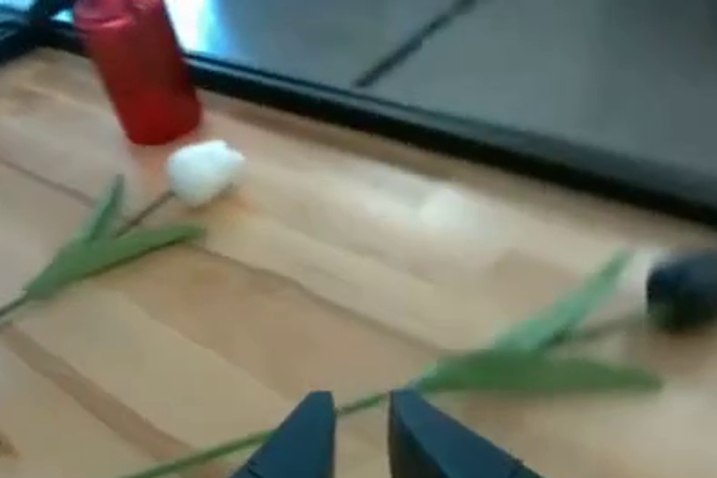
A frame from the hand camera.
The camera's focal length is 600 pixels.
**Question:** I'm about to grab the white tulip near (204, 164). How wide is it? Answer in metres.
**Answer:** Roughly 0.043 m

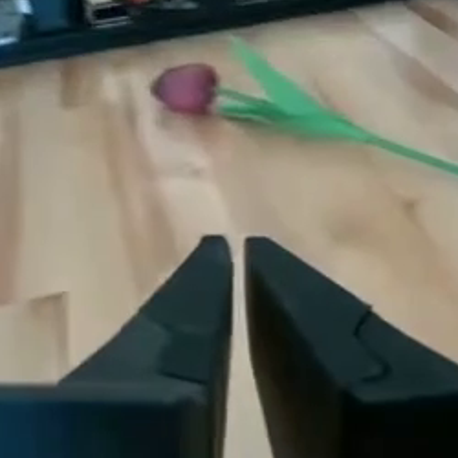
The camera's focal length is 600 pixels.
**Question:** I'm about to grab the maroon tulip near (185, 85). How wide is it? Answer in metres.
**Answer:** Roughly 0.032 m

